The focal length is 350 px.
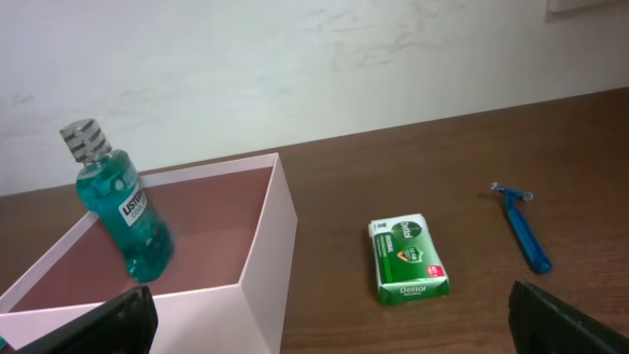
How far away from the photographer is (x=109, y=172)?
0.335 meters

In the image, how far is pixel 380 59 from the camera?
56.7 centimetres

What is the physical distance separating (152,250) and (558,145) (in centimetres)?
52.3

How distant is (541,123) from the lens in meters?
0.520

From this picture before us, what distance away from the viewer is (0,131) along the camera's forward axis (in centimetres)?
65.8

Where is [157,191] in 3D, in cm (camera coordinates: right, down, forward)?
(-18.4, 1.7, 41.3)

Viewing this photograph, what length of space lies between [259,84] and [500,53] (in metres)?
0.400

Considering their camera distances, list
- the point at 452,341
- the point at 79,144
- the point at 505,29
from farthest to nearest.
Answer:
1. the point at 505,29
2. the point at 79,144
3. the point at 452,341

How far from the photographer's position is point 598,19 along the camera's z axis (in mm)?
525

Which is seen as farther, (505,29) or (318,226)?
(505,29)

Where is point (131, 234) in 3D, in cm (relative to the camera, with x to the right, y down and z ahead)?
(-18.3, 5.8, 35.5)

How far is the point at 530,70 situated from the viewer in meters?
0.566

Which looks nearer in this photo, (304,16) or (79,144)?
(79,144)

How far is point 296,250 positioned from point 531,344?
0.315m

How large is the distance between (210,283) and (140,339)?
0.946 feet

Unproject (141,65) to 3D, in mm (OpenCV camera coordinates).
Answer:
(-289, -187, 588)

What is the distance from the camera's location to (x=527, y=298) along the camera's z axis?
8.1 cm

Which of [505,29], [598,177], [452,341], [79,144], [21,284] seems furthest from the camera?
[505,29]

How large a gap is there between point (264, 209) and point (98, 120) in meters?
0.508

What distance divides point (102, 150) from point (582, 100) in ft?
2.266

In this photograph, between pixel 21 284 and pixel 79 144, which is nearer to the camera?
pixel 21 284

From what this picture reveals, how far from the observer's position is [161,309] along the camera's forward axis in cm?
23.1

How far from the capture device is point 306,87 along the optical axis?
59.6 cm
